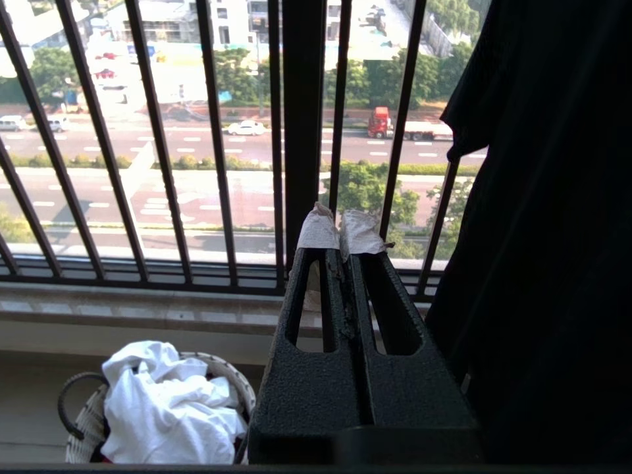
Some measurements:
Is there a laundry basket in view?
yep
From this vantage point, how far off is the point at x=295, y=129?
36.8 in
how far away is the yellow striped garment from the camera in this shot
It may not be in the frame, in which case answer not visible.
not visible
